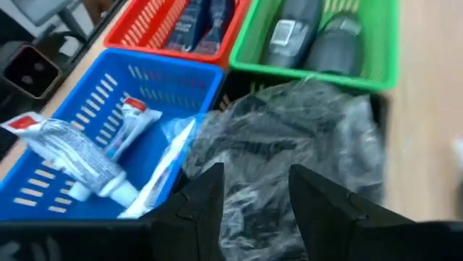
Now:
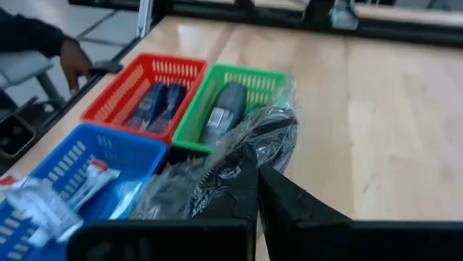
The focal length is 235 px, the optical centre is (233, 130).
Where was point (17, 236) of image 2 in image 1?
[55, 189]
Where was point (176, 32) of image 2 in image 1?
out of view
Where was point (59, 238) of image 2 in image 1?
[101, 192]
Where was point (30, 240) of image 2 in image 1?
[69, 193]
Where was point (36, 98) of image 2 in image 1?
[53, 26]
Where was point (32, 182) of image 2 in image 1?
[53, 125]
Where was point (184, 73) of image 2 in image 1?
out of view
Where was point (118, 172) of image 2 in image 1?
[159, 113]
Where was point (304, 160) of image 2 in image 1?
[413, 89]
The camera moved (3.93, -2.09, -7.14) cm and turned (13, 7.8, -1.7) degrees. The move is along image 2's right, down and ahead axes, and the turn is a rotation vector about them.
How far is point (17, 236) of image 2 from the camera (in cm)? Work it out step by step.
Same point in image 1: (55, 189)
Lens distortion: small
Without the rotation = (55, 189) rotated by (-13, -7.8, 1.7) degrees = (-26, 256)
Shift in x = -26 - 17 = -43 px
Pixels from centre = -26 - 233 = -259 px
Depth = (focal length * move right - pixels from centre * move ahead) / shift = (235 * 3.93 - (-259) * (-7.14)) / (-43) = (923.55 - 1849.26) / (-43) = -925.71 / (-43) = 21.5 cm
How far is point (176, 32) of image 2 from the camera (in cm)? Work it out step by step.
Same point in image 1: out of view, so can't triangulate
Depth ≈ 52.1 cm
